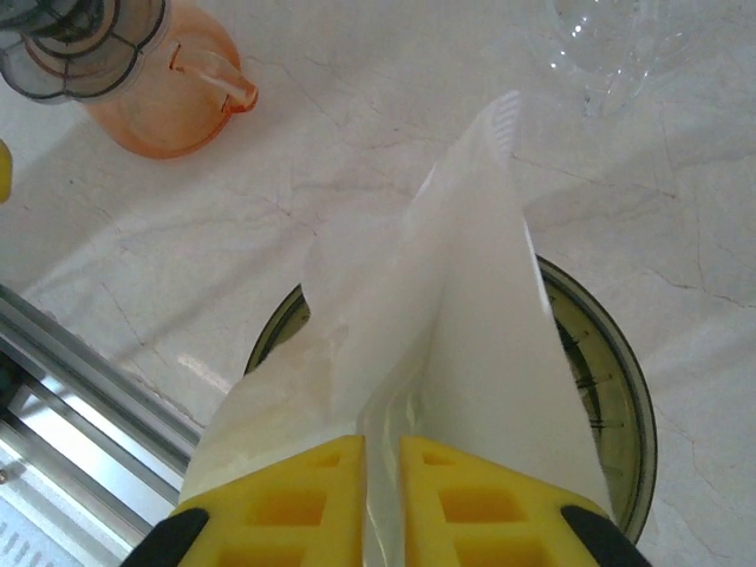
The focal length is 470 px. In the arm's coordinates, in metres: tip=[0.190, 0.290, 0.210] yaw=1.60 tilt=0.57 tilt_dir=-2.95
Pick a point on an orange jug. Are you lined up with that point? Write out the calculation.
Orange jug: pixel (178, 99)
Going straight down, the gripper lands at: (413, 375)
Offset right in the picture ≈ -0.129 m
Offset up in the picture ≈ 0.162 m
Picture right, in the arm's axes = (cos(yaw), sin(yaw)) = (cos(1.60), sin(1.60)) = (-0.029, 1.000)
Picture up, in the arm's axes = (-sin(yaw), cos(yaw)) = (-1.000, -0.029)
Move = offset right × picture right + offset up × picture up = -0.129 × (-0.029, 1.000) + 0.162 × (-1.000, -0.029) = (-0.158, -0.134) m
Goal = tip + move = (0.190, 0.290) + (-0.158, -0.134) = (0.032, 0.156) m
Length of the move = √((-0.158)² + (-0.134)²) = 0.207 m
Lined up (within 0.02 m)? 0.207 ≥ 0.02, so no
